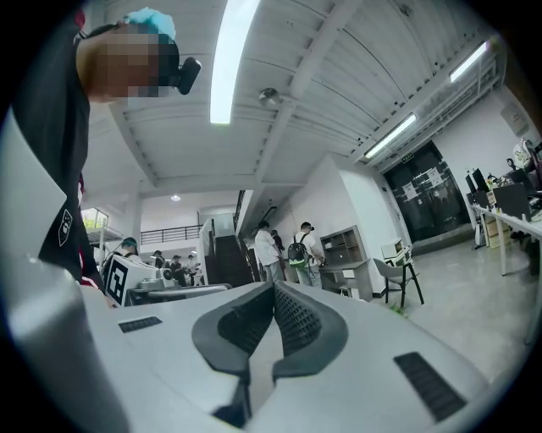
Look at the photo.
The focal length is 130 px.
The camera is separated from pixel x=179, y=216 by 7.69 metres.
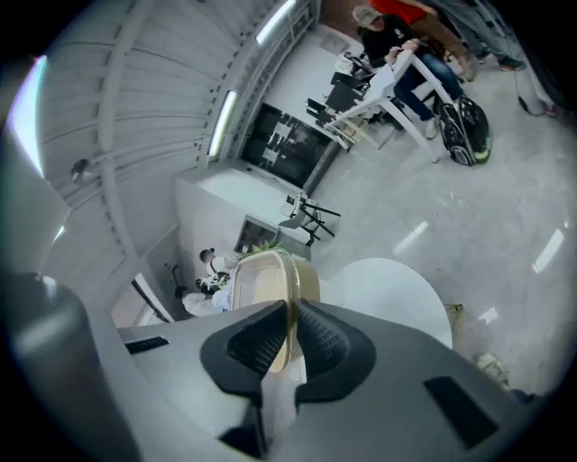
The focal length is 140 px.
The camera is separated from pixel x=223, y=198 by 2.25 metres.
